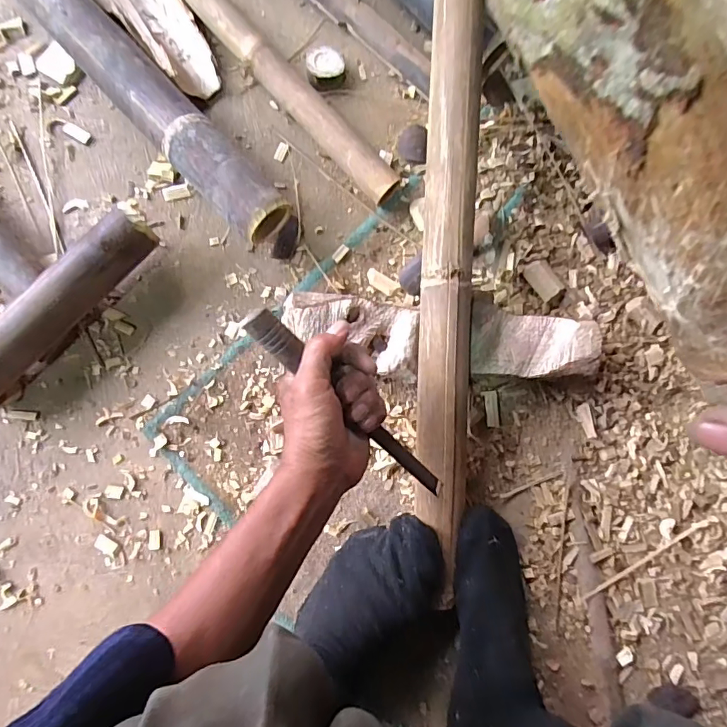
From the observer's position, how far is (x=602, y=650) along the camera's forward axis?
50.2 centimetres

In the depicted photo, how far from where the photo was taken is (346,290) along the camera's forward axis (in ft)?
1.808

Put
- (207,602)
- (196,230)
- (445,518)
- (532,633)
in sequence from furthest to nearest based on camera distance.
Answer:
(196,230)
(532,633)
(445,518)
(207,602)

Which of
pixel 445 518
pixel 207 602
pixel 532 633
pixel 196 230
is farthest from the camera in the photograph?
pixel 196 230

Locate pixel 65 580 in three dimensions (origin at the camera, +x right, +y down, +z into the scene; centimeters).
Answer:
(-31.2, 22.7, 48.8)

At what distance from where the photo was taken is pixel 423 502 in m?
0.465

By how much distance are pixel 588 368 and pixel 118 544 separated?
52.9 centimetres

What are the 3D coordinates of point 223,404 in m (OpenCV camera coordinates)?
(-0.157, 0.047, 0.525)

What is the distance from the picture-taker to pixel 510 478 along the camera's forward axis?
52.8cm

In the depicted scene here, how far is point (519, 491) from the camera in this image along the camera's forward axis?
0.526m

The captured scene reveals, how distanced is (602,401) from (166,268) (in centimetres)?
53.2

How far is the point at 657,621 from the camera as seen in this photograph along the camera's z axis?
0.511 meters

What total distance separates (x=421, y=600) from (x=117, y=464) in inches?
13.85

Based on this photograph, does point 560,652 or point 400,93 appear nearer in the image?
point 560,652

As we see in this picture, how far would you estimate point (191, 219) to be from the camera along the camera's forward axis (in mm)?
558

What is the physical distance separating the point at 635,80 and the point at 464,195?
328 mm

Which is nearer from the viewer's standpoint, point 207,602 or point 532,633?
point 207,602

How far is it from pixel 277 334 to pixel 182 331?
226mm

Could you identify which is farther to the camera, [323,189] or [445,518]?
[323,189]

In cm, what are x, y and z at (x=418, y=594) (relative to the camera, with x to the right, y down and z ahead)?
(5.1, 21.7, 43.7)

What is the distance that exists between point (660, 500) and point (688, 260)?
475 mm

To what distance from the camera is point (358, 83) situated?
23.22 inches

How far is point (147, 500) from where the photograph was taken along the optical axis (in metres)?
0.506
